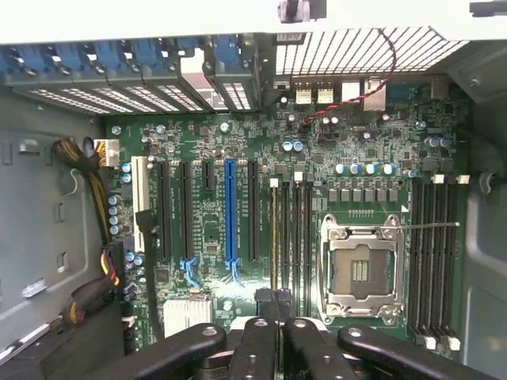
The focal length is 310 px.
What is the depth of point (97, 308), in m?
0.254
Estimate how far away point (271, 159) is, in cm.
27.9
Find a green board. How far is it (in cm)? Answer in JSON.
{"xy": [192, 138], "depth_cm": 28.2}
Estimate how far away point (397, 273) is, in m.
0.279
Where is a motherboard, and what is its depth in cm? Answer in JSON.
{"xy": [266, 199], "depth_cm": 28.2}
